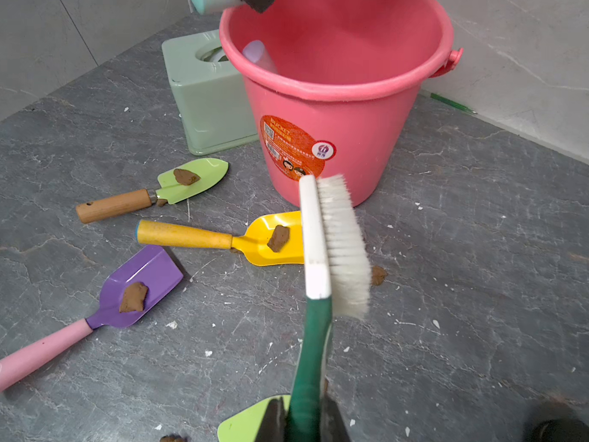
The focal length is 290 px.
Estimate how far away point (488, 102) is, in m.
0.48
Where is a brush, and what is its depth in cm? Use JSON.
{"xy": [337, 266], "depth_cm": 12.3}
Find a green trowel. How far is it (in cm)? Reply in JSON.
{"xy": [192, 177], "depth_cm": 39.9}
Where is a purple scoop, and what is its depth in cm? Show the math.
Pixel: (149, 268)
Opposite edges: (113, 272), (147, 311)
Apparent span = sqrt((147 - 113)^2 + (311 - 272)^2) = 52 px
Actual span: about 5.9 cm
Distance from the camera = focal length * actual span / apparent span = 290 * 5.9 / 52 = 32.9 cm
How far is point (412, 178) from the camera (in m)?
0.41
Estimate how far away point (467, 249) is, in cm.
35.9
